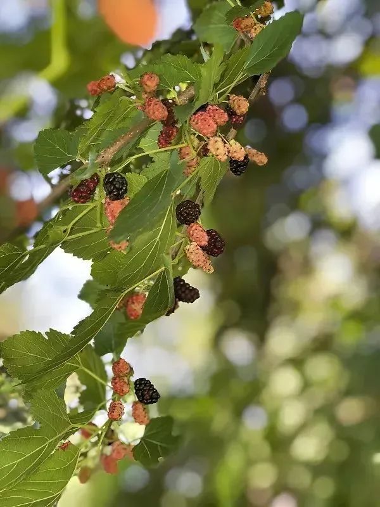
> distance camera point (123, 372)
43.3 centimeters.
> Guess how far the pink unripe mulberry at (198, 257) is from the lens.
39.0 centimeters.
> Depth estimate for point (55, 408), please.
40.7 centimeters.
> Under 70 centimeters from the camera, point (66, 220)? (yes/no)
Yes.
